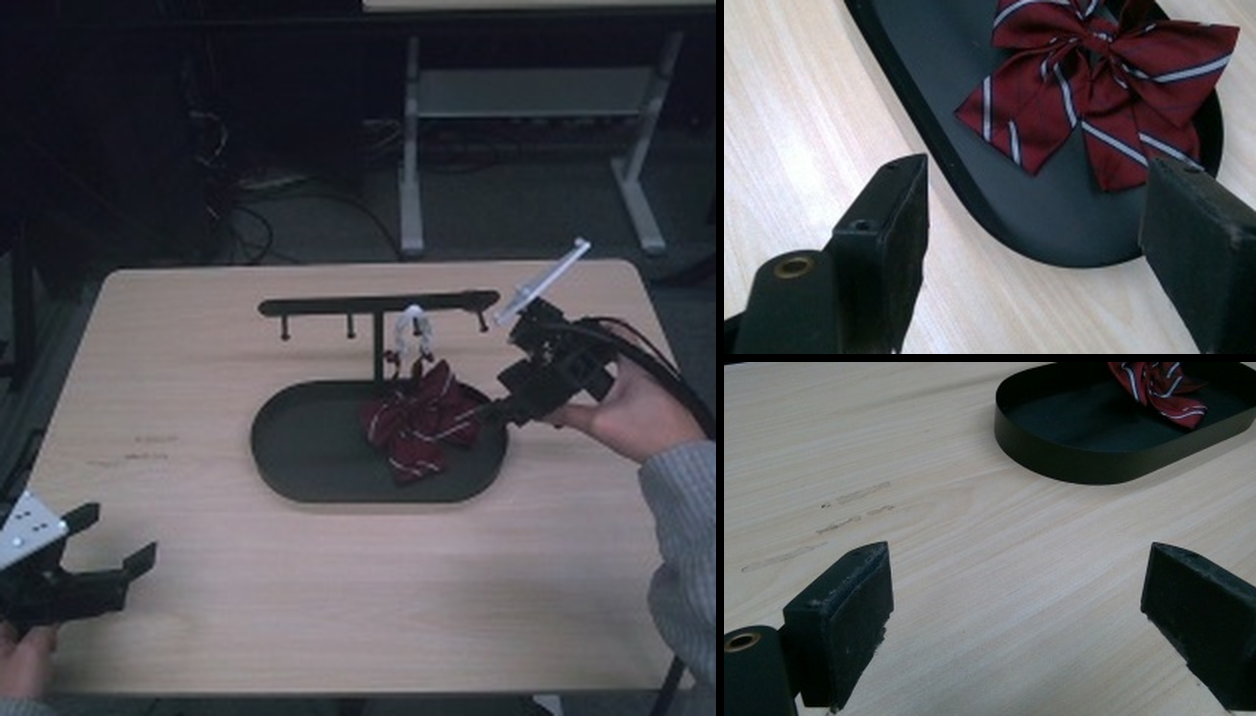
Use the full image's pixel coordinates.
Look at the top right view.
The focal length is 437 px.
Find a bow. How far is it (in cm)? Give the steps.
Location: (1100, 96)
Edge pixels: (996, 12), (1209, 93)
Apparent size = √((1209 − 996)² + (93 − 12)²) = 228 px
Real size ≈ 12.8 cm
Depth = focal length × real size ÷ apparent size = 437 × 12.8 ÷ 228 = 24.5 cm
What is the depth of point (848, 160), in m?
0.276
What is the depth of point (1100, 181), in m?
0.252
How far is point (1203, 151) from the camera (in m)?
0.252
